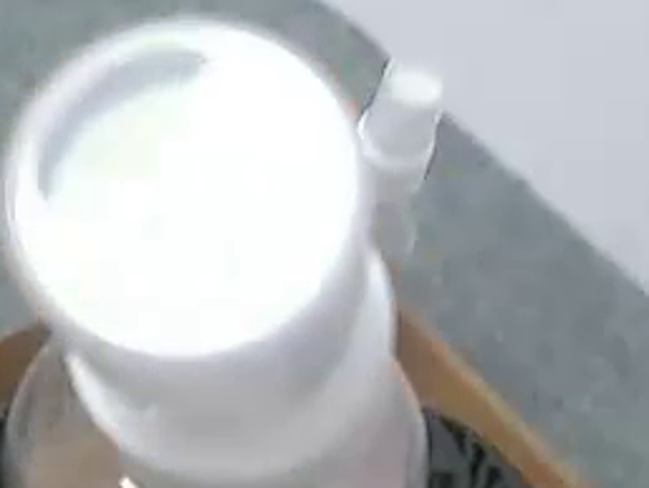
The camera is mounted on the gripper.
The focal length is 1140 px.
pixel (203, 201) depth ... 2.8 inches
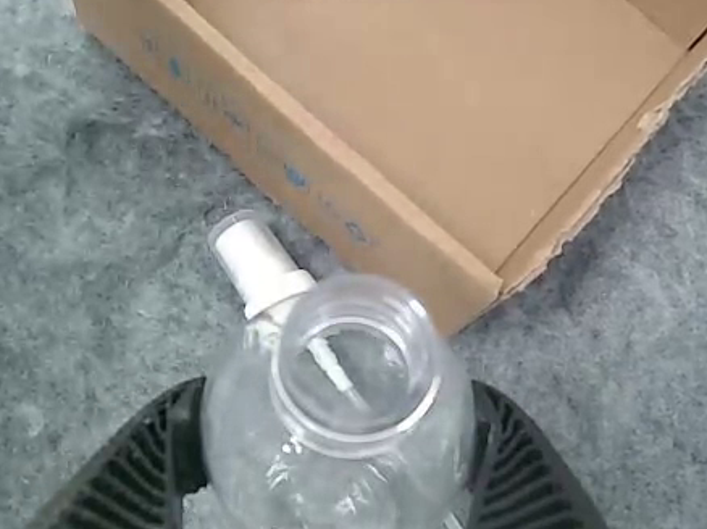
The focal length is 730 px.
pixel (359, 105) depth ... 9.5 inches
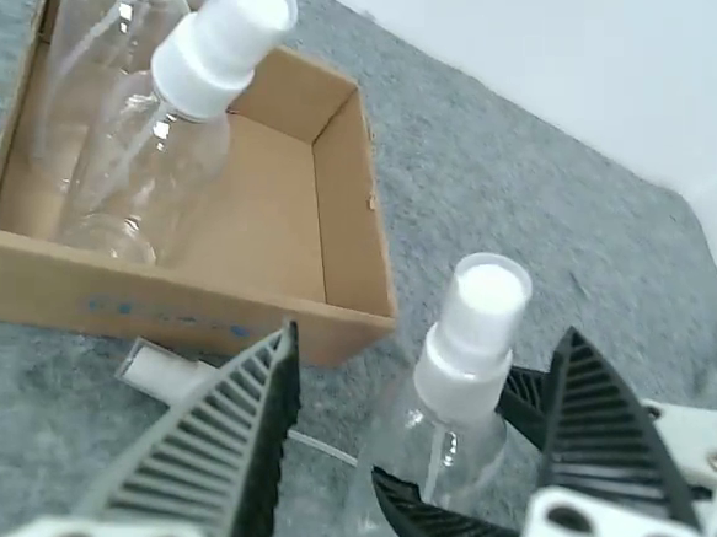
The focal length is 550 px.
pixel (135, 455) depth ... 3.5 inches
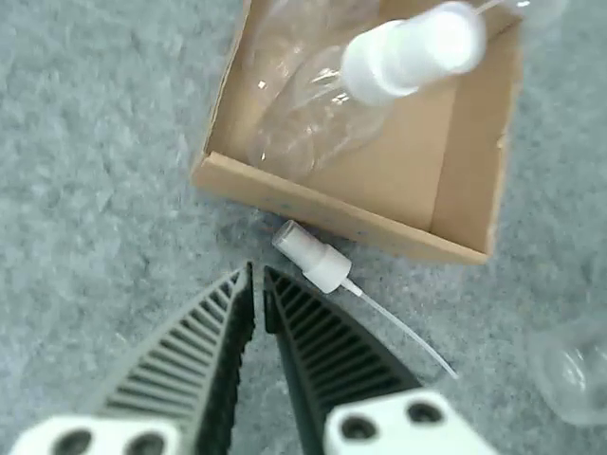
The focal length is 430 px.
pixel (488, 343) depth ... 10.0 inches
